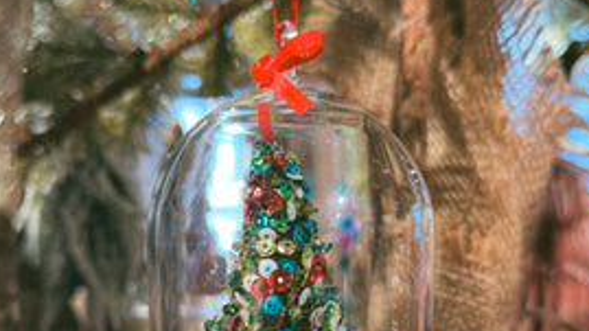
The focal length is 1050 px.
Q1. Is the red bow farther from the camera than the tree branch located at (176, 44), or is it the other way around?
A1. My answer is the tree branch.

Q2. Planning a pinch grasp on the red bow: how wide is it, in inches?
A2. 0.7 in, roughly.

